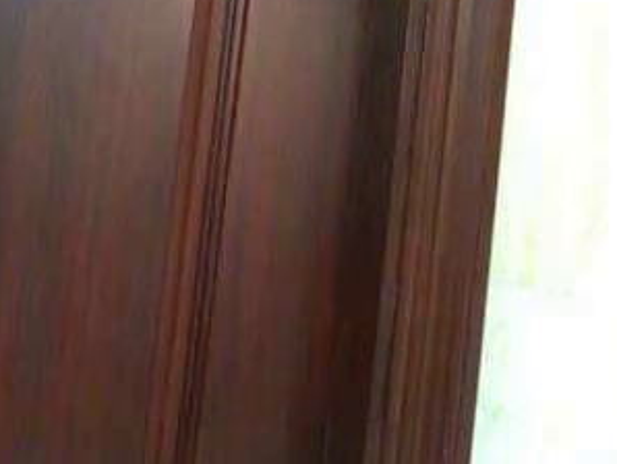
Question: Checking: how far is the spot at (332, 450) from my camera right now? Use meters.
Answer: 0.574 m

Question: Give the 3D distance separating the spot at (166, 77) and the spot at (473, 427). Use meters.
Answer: 0.333 m

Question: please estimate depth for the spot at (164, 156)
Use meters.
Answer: 0.588 m

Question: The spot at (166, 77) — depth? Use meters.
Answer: 0.594 m

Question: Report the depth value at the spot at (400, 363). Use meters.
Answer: 0.519 m

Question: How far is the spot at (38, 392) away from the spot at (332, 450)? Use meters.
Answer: 0.254 m

